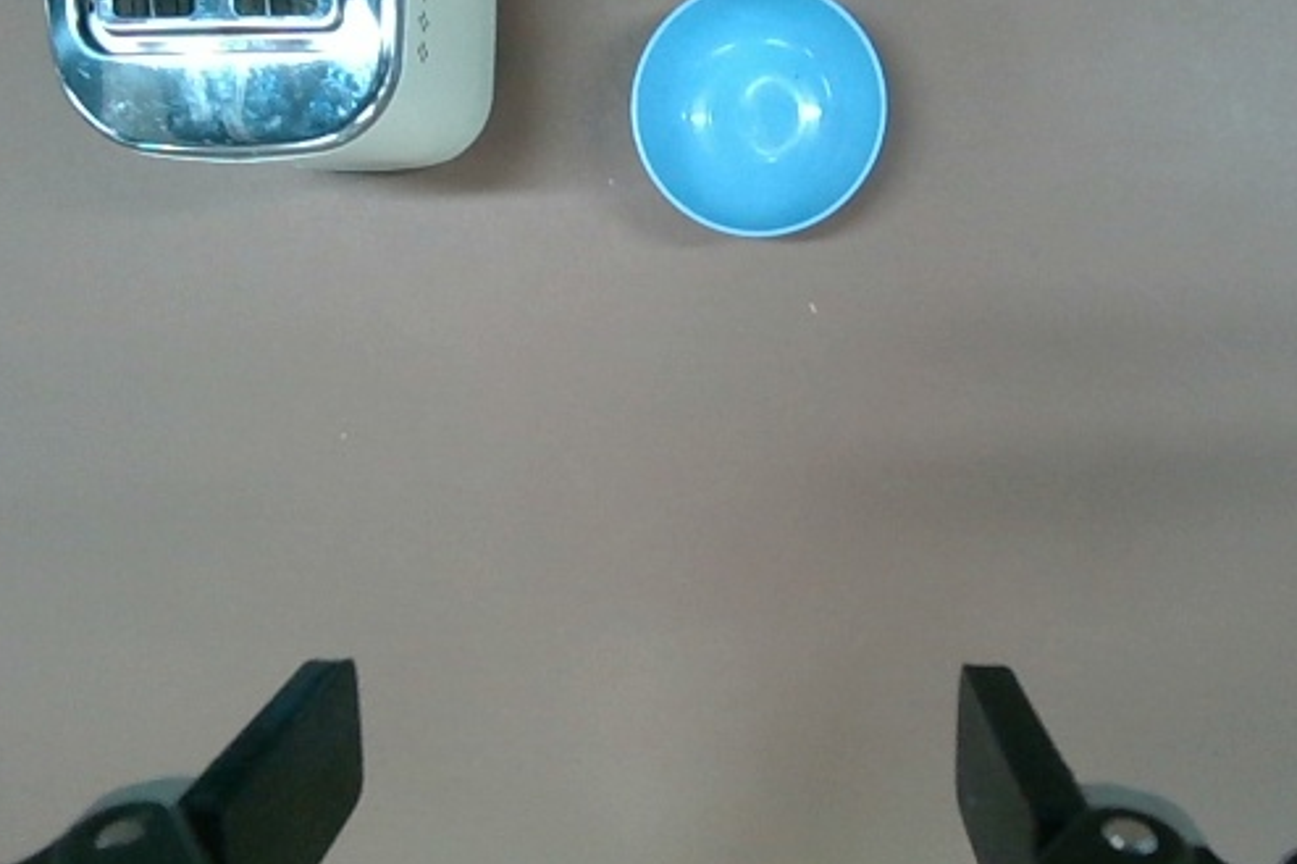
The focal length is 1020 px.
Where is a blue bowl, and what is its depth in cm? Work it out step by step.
Pixel: (757, 87)
Endpoints: (634, 106), (886, 106)
Apparent span = 886 - 634 = 252 px
Real span ≈ 13.6 cm
Distance = focal length · real span / apparent span = 1020 · 13.6 / 252 = 55.0 cm
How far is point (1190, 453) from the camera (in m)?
0.609
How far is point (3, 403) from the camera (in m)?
0.633
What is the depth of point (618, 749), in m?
0.649
